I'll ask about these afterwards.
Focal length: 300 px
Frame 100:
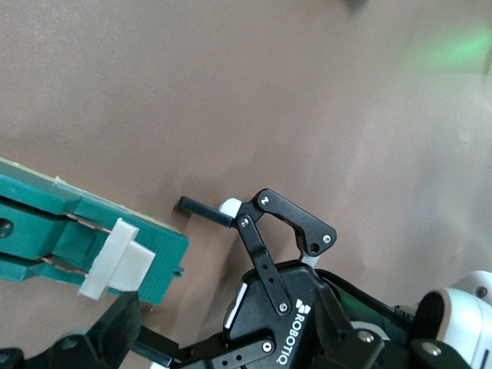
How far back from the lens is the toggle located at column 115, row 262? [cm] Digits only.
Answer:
14.8
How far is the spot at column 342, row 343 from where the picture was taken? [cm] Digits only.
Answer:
10.1
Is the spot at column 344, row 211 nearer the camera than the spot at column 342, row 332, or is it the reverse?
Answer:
spot at column 342, row 332
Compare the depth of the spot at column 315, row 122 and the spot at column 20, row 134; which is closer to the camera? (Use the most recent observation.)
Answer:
spot at column 20, row 134
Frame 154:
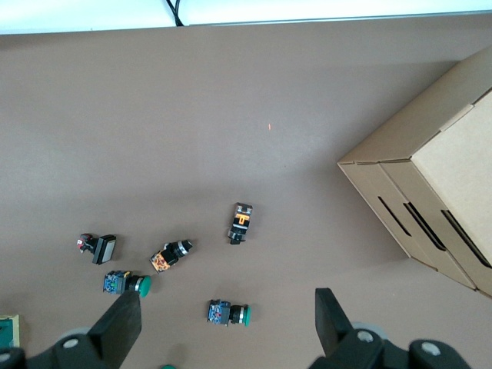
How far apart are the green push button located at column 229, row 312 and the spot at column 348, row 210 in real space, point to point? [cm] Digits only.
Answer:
29.7
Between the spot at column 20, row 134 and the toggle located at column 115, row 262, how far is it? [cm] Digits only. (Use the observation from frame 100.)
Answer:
8.7
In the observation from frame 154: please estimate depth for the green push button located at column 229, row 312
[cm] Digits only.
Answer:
55.3
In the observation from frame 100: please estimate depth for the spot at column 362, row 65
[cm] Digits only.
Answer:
28.3
